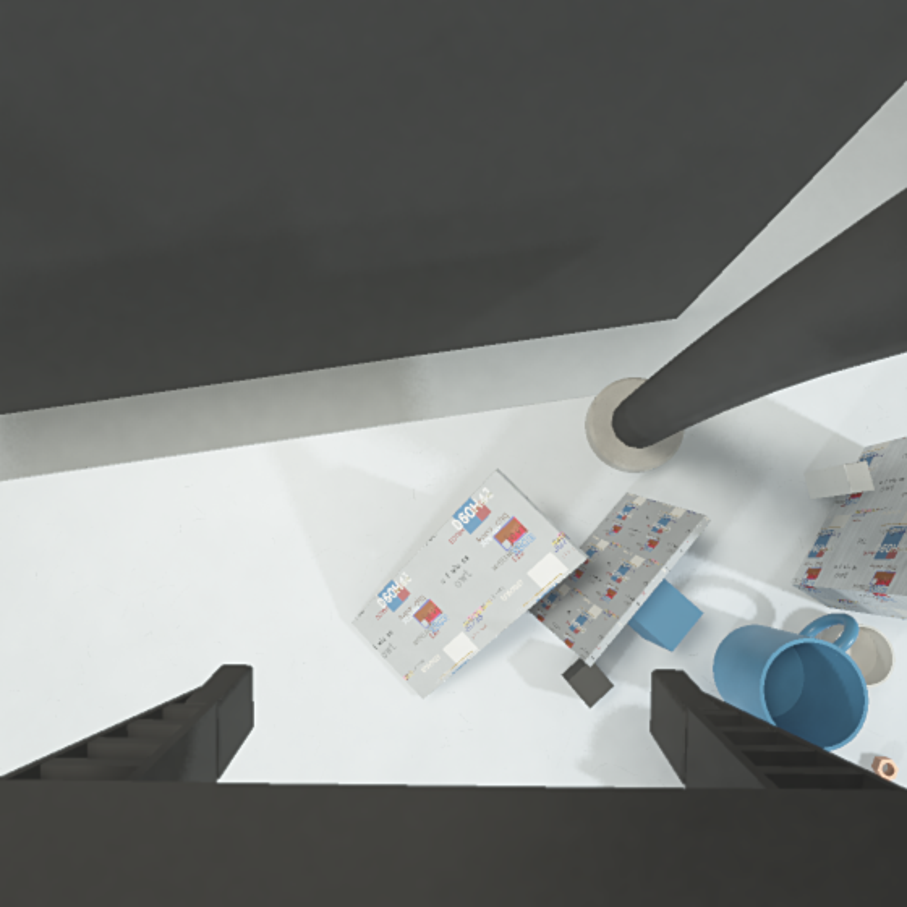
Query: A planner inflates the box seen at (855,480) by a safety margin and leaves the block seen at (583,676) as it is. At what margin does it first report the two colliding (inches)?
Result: 10
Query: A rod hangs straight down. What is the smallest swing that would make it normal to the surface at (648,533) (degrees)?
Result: 68
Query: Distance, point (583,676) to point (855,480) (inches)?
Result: 11
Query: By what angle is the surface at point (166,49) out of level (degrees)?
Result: 90
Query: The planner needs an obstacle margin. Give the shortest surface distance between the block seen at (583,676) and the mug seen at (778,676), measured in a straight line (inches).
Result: 4
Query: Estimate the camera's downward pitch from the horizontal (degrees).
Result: 81
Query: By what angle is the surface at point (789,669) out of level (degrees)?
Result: 0
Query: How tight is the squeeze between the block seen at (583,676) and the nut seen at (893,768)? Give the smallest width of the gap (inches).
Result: 10
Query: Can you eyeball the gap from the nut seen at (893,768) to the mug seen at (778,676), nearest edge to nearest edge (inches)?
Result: 3
